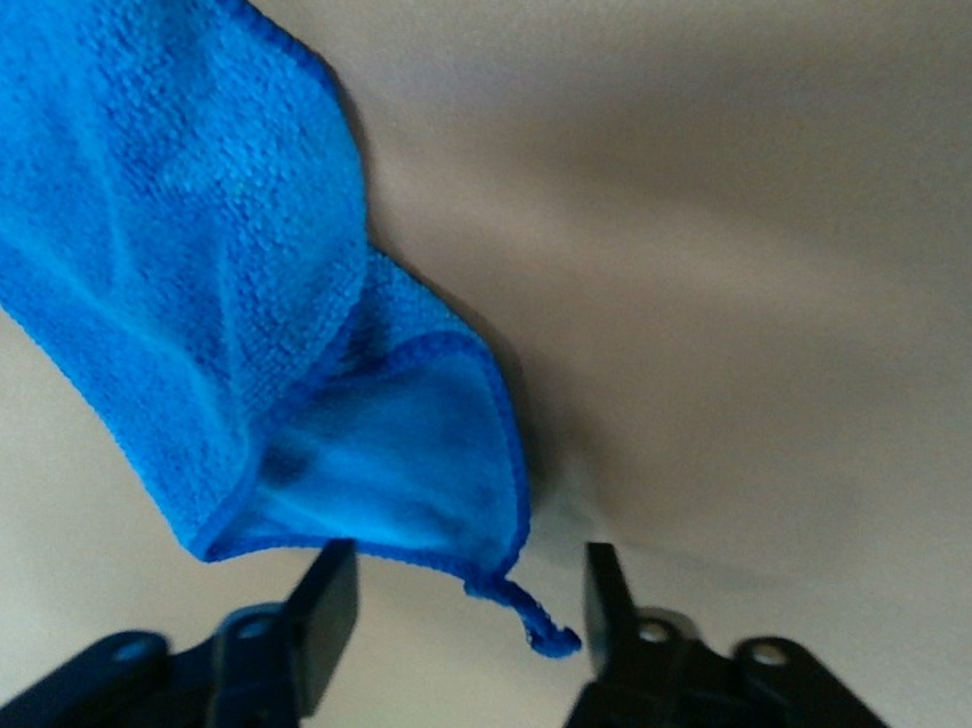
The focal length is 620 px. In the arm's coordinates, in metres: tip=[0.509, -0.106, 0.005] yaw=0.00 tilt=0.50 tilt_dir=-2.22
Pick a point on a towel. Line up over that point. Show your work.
Towel: pixel (292, 396)
Spot straight below the gripper: (474, 572)
Gap right in the image ≈ -0.033 m
Gap up in the image ≈ 0.059 m
Image right, in the arm's axes = (cos(yaw), sin(yaw)) = (cos(0.00), sin(0.00)) = (1.000, 0.000)
Image up, in the arm's axes = (-sin(yaw), cos(yaw)) = (0.000, 1.000)
Move = gap right · image right + gap up · image up = -0.033 · (1.000, 0.000) + 0.059 · (0.000, 1.000) = (-0.033, 0.059) m
New position = tip + move = (0.509, -0.106) + (-0.033, 0.059) = (0.476, -0.047) m
Length of the move = √((-0.033)² + 0.059²) = 0.068 m
Lined up before the move (within 0.02 m)? 0.068 ≥ 0.02, so no
